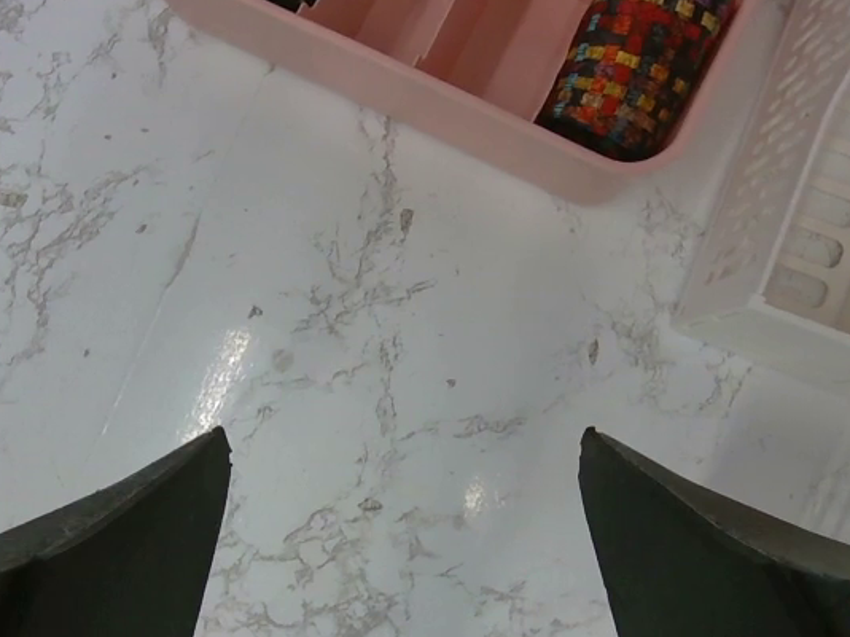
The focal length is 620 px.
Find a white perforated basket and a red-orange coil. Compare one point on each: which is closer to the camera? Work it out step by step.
White perforated basket: pixel (834, 188), depth: about 34.1 cm
Red-orange coil: pixel (639, 51), depth: about 25.1 cm
Compare the depths: 25.1 < 34.1
Closer: red-orange coil
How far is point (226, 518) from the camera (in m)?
0.35
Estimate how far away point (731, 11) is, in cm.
25.9
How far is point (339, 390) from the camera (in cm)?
35.3
